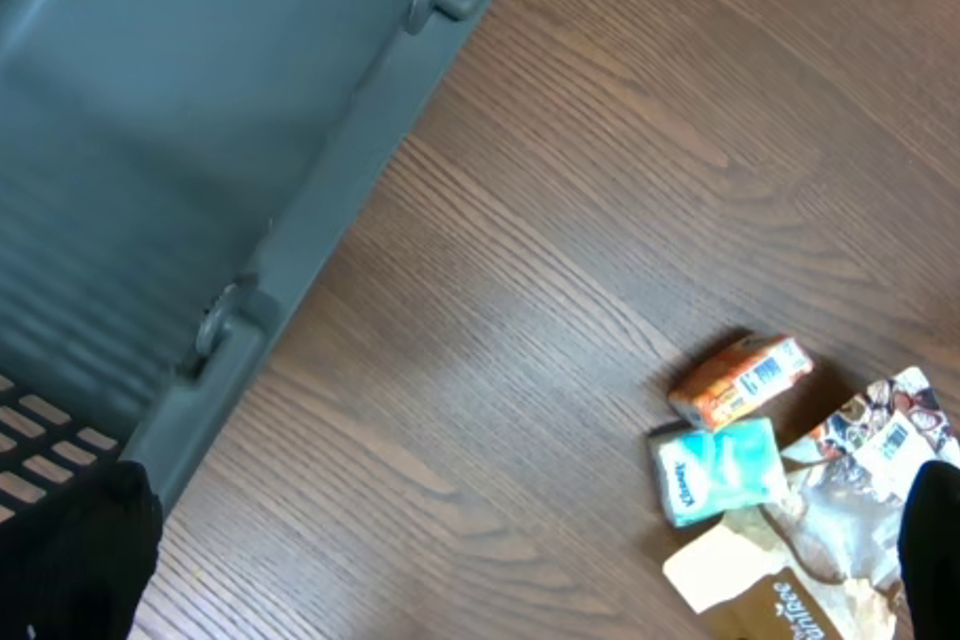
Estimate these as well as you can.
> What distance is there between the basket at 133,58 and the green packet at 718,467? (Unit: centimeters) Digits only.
43.4
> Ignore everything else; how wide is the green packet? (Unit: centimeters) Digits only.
4.8
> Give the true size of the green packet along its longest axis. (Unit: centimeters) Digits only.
7.6
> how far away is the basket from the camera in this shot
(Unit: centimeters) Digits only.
40.7
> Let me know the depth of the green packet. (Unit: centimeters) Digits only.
42.5
